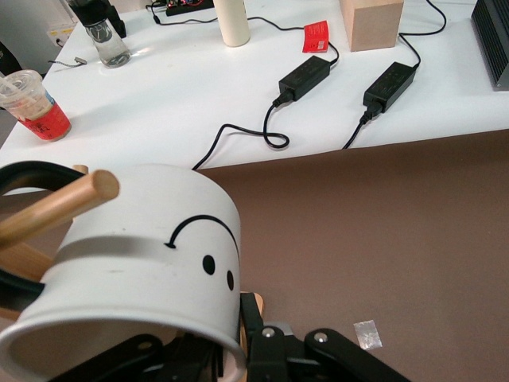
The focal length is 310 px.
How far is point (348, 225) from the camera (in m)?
0.432
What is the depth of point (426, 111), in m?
0.540
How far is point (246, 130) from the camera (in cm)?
57.5
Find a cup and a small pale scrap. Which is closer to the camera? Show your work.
Cup: at (25, 99), depth ≈ 57.7 cm
Small pale scrap: at (368, 337), depth ≈ 34.9 cm
Comparison: 34.9 < 57.7
Closer: small pale scrap
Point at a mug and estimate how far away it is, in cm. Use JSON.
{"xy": [145, 264], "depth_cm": 11.2}
